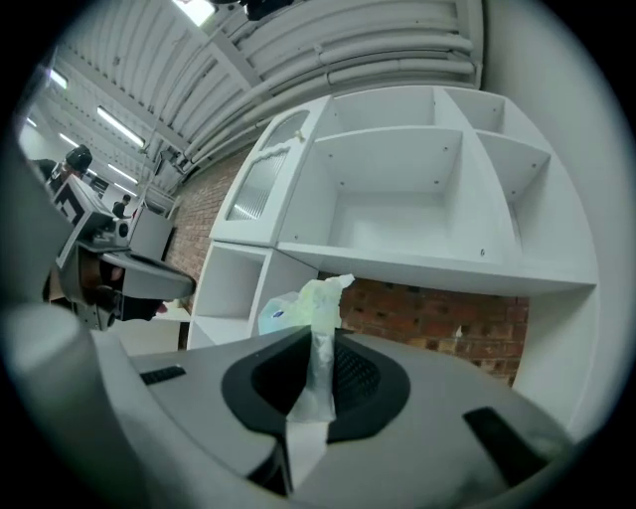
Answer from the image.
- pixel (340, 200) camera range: 0.558 meters
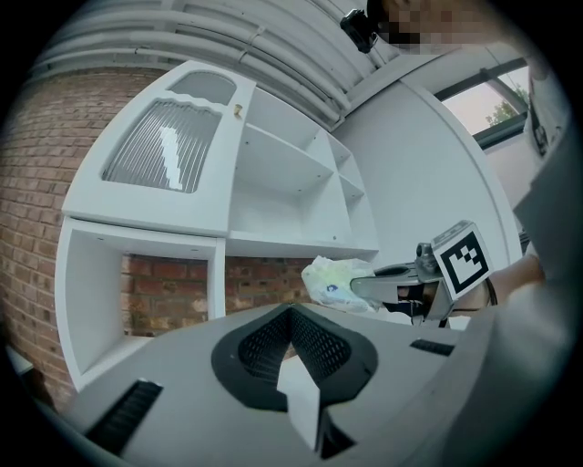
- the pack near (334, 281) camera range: 0.198 meters
